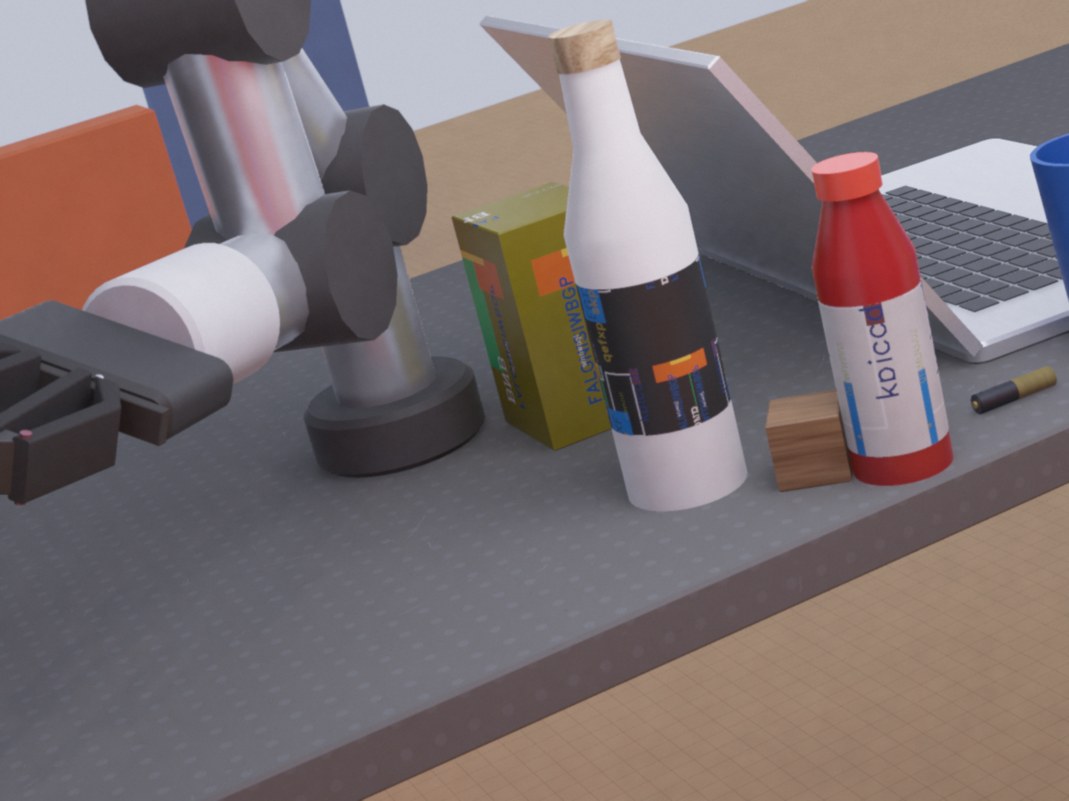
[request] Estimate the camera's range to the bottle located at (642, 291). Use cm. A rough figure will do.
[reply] Approximately 90 centimetres.
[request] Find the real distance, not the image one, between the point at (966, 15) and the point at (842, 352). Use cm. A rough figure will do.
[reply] Approximately 467 centimetres.
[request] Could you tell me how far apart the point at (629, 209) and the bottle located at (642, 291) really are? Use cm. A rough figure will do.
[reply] Approximately 4 centimetres.
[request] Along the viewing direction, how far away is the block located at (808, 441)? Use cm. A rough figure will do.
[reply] Approximately 92 centimetres.
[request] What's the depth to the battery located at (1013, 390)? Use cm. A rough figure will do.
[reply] Approximately 96 centimetres.
